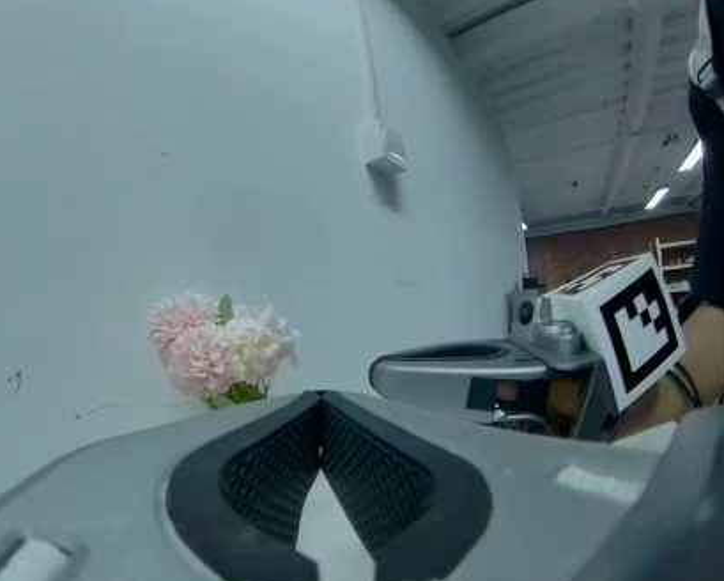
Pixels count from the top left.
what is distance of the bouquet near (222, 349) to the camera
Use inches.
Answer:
5.5
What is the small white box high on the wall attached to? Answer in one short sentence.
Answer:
It is attached to a white conduit running up the wall.
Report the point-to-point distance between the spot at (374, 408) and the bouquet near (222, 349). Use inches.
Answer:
3.7
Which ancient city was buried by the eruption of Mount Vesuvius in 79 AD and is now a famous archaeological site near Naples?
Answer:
Pompeii
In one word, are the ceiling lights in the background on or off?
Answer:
On
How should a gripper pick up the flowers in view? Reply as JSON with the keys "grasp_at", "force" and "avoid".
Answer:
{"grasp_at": "stems", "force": "gentle", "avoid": "crushing the petals"}
